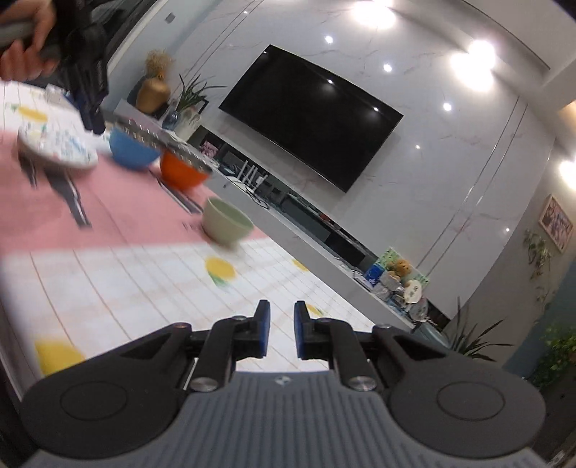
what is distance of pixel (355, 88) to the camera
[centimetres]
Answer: 158.4
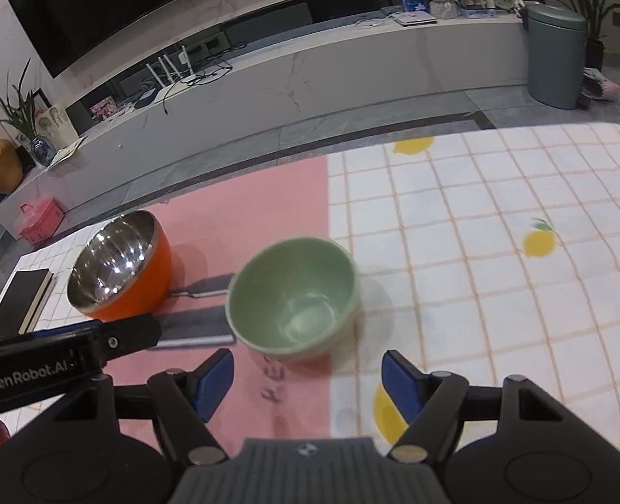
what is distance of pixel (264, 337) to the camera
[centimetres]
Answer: 24.8
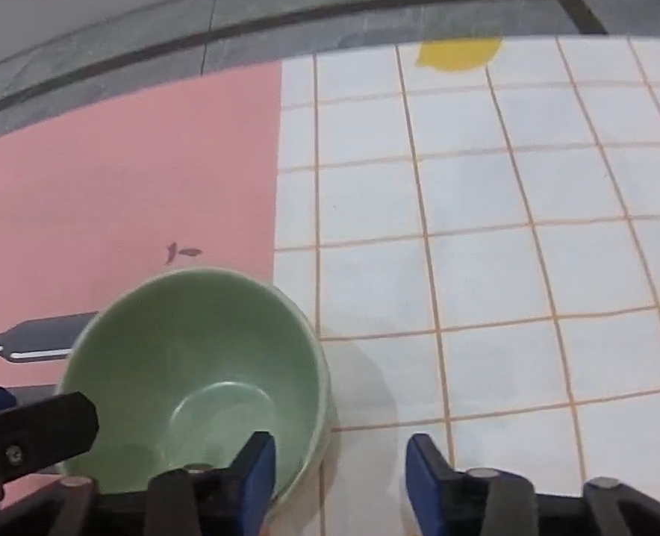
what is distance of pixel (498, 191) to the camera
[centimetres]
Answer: 25.0
